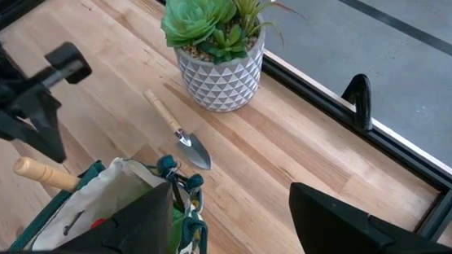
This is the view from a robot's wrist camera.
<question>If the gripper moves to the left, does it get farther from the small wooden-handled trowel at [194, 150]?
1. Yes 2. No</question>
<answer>2. No</answer>
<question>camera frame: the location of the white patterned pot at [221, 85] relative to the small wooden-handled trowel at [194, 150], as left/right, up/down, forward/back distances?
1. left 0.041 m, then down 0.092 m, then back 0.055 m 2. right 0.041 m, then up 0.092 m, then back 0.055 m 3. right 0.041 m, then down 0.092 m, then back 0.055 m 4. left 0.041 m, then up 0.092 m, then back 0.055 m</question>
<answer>2. right 0.041 m, then up 0.092 m, then back 0.055 m</answer>
